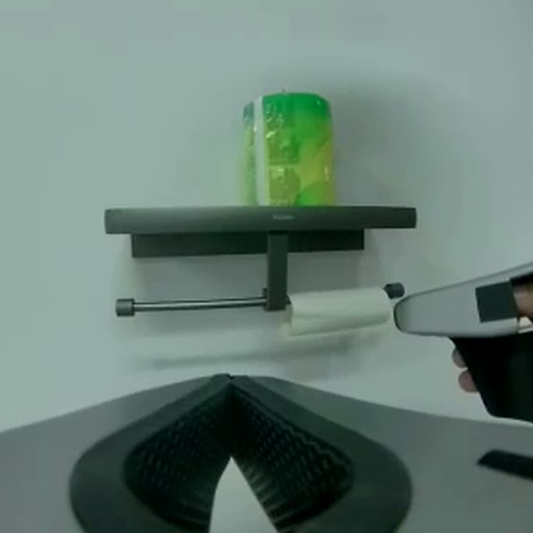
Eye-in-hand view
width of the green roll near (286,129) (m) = 0.076
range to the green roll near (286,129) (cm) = 22.7
